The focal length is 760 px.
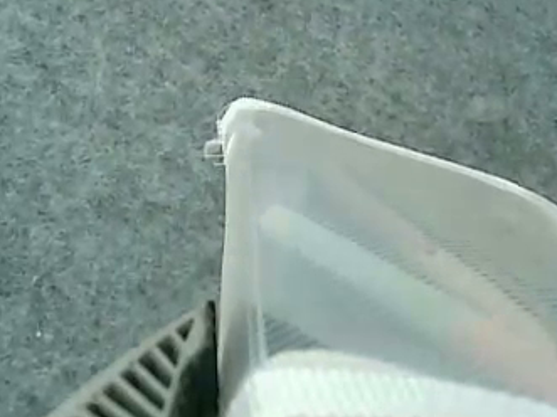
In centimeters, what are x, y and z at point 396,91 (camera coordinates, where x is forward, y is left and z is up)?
(34.0, -5.3, 5.2)

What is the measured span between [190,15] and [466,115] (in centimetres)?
12.9

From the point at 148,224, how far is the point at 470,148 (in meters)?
0.146

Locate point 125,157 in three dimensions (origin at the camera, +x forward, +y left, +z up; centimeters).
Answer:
(29.9, 6.0, 2.0)

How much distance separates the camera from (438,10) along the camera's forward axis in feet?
1.184

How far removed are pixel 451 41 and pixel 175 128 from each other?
13.9cm

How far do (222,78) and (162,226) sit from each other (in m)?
0.072

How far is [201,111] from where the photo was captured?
314 mm

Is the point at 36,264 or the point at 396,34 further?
the point at 396,34

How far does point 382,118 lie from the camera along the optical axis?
332mm

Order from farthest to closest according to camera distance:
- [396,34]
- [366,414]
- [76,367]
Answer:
[396,34]
[76,367]
[366,414]

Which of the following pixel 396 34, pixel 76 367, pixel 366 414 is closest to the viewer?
pixel 366 414

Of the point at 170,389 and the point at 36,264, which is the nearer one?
the point at 170,389

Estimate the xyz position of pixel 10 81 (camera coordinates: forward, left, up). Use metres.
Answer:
(0.303, 0.104, 0.049)

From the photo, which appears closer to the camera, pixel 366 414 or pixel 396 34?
pixel 366 414

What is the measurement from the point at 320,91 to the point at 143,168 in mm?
85

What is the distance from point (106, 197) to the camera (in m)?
0.291

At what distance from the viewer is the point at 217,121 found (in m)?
0.312

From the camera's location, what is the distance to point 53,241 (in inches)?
11.05

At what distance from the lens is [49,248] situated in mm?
279

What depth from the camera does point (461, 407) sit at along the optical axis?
0.334ft

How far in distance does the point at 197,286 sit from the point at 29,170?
0.252 ft

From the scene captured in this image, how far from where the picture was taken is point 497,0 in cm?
37.1
